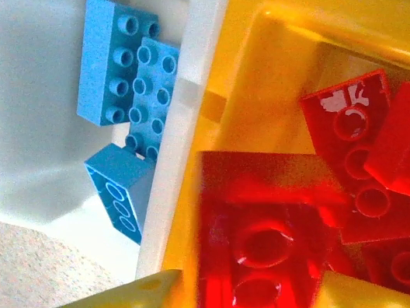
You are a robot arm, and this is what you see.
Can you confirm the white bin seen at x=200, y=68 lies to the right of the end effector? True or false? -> false
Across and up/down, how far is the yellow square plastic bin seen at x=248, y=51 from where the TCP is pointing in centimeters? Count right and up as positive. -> +0.0, +6.6
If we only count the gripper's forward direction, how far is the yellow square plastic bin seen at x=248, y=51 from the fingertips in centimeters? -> 1.0
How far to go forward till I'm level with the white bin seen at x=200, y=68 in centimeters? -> 1.4
